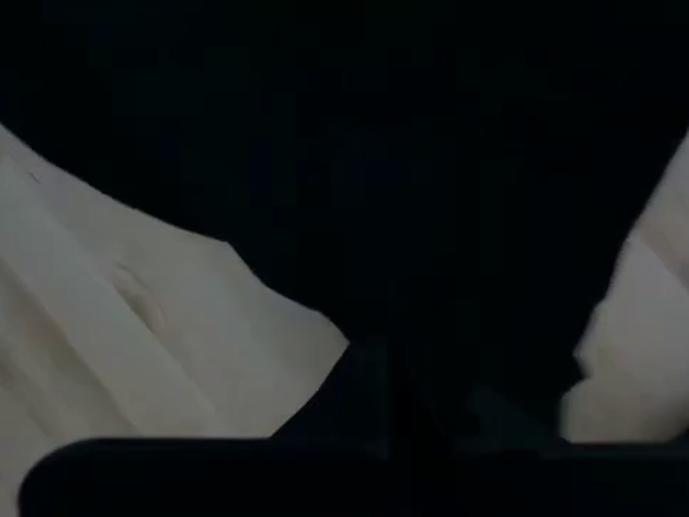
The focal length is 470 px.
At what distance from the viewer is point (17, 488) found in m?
0.277

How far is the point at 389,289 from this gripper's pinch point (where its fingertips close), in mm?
144

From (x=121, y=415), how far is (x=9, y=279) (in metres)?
0.104

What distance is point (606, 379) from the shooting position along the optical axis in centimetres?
24.5

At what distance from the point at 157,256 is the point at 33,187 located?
8.4 centimetres

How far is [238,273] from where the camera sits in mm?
259

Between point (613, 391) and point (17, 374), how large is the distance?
1.111 ft

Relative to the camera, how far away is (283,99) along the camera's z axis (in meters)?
0.251

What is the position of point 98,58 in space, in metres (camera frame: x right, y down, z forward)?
(-0.138, -0.112, 0.258)

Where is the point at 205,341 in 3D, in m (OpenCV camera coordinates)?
(-0.079, 0.047, 0.263)

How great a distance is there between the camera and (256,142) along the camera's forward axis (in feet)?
0.832

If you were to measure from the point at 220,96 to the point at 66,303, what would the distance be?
14.9 cm

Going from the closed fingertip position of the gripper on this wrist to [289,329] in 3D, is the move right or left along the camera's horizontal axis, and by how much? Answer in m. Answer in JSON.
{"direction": "left", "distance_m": 0.041}

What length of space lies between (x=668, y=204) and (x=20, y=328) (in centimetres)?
36.6

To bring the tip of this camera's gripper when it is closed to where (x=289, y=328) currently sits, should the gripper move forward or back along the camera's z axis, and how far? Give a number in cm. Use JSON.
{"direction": "forward", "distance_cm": 14.9}

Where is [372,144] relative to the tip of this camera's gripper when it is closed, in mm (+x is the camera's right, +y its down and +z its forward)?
(5, -80, 139)

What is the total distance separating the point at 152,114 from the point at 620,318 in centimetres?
27.6

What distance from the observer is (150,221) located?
0.262m

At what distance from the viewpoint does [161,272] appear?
263 millimetres

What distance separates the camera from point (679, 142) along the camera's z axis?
0.773ft

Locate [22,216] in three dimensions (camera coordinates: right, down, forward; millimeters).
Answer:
(-188, -25, 268)

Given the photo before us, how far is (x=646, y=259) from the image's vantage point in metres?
0.240
